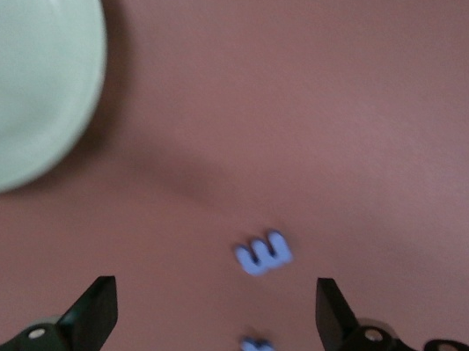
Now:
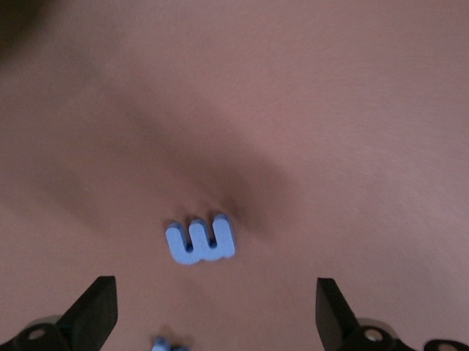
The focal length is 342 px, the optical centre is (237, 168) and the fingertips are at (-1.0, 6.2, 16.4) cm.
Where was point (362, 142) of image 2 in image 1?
[364, 154]
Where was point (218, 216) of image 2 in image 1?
[272, 233]
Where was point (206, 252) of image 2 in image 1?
[270, 262]
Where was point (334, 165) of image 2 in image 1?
[348, 176]
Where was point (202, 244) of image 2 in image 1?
[266, 256]
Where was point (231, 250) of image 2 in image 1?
[289, 256]
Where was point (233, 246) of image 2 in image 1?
[290, 253]
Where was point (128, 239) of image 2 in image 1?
[207, 265]
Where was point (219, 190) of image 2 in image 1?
[268, 213]
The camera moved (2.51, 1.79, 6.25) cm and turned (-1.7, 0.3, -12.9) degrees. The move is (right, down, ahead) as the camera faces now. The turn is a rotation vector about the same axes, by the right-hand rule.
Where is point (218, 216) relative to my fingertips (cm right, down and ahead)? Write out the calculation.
In image 1: (272, 233)
Lens distortion: small
With the camera's turn undone = (272, 233) rotated by (1.7, -0.3, 12.9) degrees = (256, 229)
Parallax in x = 256 - 218 = 38 px
Pixels from centre = 256 - 237 = 19 px
Depth = (focal length * move right - pixels from centre * move ahead) / parallax = (342 * 2.51 - 19 * 6.25) / 38 = (858.42 - 118.75) / 38 = 739.67 / 38 = 19.5 cm
Right of the camera = (x - centre x) * depth / focal length = (218 - 237) * 19.5 / 342 = -1.1 cm
Down from the camera = (y - centre y) * depth / focal length = (216 - 168) * 19.5 / 342 = 2.7 cm
Offset = (right, down, depth) - fingertips = (-1.1, 2.7, 19.5) - (-1.0, 6.2, 16.4) = (-0.1, -3.5, 3.1) cm
Is that point where the fingertips would close? no
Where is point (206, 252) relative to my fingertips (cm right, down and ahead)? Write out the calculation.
In image 1: (270, 262)
Lens distortion: small
With the camera's turn undone = (270, 262) rotated by (1.7, -0.3, 12.9) degrees = (247, 256)
Parallax in x = 247 - 206 = 41 px
Pixels from centre = 247 - 237 = 10 px
Depth = (focal length * move right - pixels from centre * move ahead) / parallax = (342 * 2.51 - 10 * 6.25) / 41 = (858.42 - 62.5) / 41 = 795.92 / 41 = 19.4 cm
Right of the camera = (x - centre x) * depth / focal length = (206 - 237) * 19.4 / 342 = -1.8 cm
Down from the camera = (y - centre y) * depth / focal length = (252 - 168) * 19.4 / 342 = 4.8 cm
Offset = (right, down, depth) - fingertips = (-1.8, 4.8, 19.4) - (-1.0, 6.2, 16.4) = (-0.8, -1.4, 3.0) cm
Is that point where the fingertips would close? no
